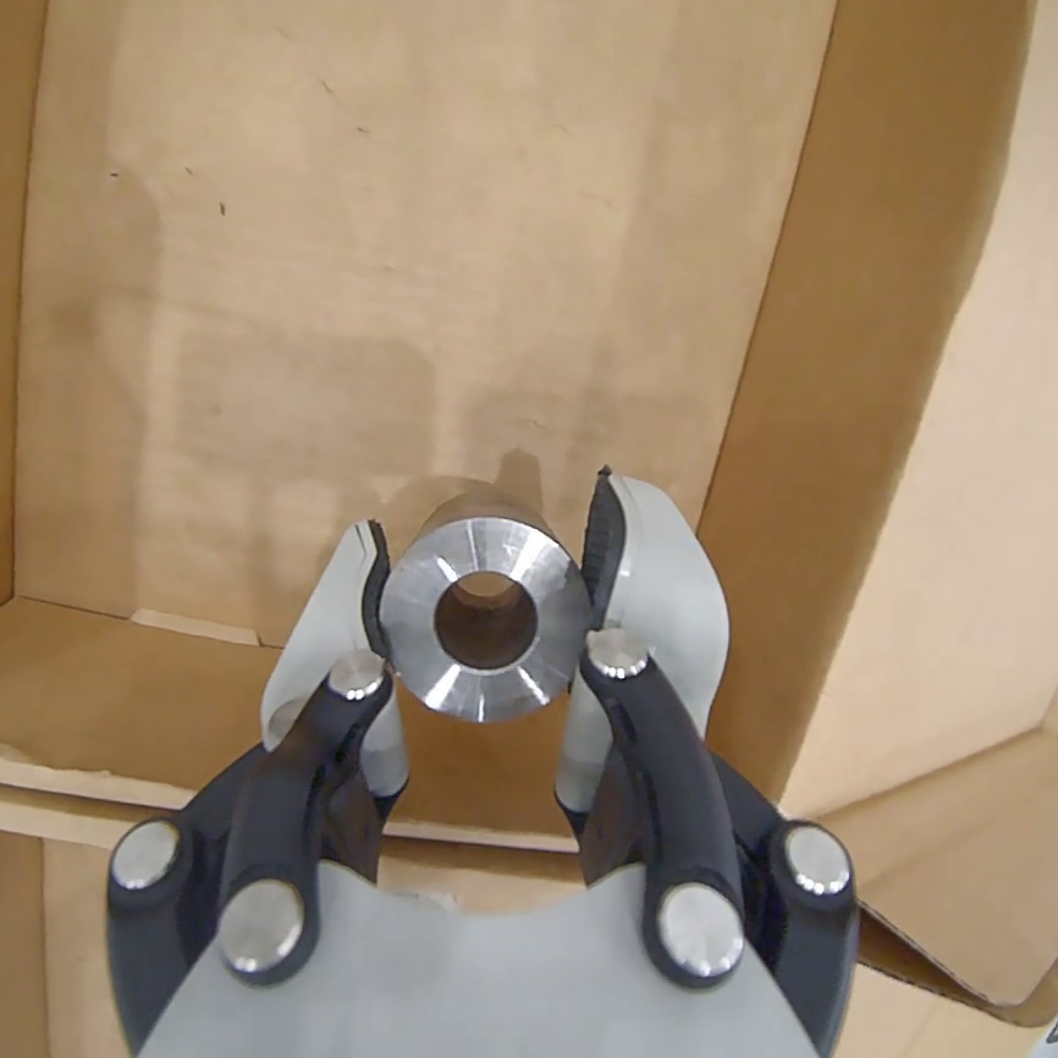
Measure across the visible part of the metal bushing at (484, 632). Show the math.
True span ≈ 3.8 cm
Opposite edges: (484, 516), (484, 722)
Apparent span = 722 - 516 = 206 px
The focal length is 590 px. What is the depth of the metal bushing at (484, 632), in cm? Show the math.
Depth = focal length * true span / apparent span = 590 * 3.8 / 206 = 10.9 cm
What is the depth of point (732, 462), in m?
0.17
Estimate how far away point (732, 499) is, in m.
0.17
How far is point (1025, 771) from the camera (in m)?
0.20
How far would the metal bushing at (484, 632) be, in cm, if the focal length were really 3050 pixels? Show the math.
Depth = focal length * true span / apparent span = 3050 * 3.8 / 206 = 56.3 cm
